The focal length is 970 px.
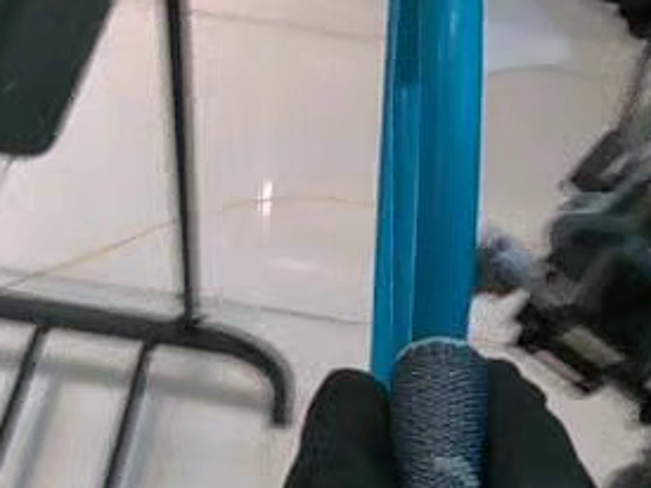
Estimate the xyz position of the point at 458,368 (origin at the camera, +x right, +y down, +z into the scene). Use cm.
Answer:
(1.3, 1.2, 9.1)

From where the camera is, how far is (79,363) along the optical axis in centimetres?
101.5

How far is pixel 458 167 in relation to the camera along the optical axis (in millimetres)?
104

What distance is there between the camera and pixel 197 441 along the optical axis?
1000mm

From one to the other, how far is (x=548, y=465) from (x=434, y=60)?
47 millimetres

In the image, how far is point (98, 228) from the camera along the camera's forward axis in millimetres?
1142

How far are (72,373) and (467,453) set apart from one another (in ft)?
3.19

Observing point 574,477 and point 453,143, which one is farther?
point 453,143

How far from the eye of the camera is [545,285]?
329mm

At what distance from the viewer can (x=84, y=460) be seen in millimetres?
952

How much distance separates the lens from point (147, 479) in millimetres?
967

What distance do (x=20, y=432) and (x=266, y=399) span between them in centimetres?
25.6

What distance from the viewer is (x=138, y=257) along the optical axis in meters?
1.13

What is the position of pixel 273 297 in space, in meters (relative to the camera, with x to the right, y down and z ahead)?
(-0.063, 0.063, 1.135)

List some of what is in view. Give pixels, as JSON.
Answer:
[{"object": "blue hanger", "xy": [436, 72]}]

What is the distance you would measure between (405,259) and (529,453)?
3.8 centimetres
